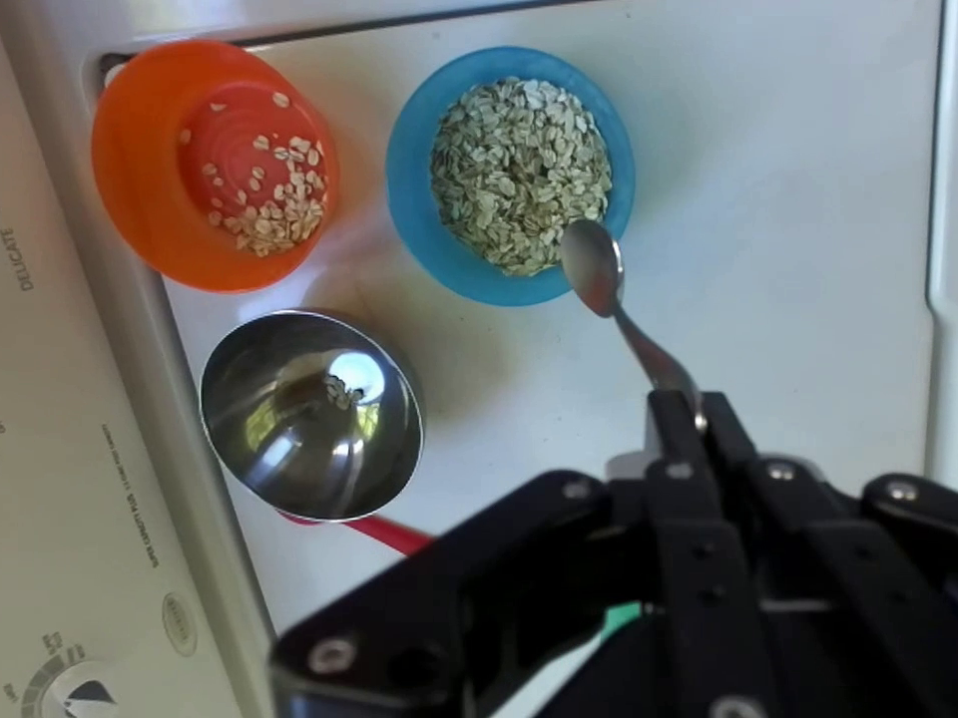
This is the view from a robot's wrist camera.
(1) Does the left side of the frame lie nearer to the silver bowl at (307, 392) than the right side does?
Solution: Yes.
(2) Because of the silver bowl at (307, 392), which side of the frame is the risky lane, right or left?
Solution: Left.
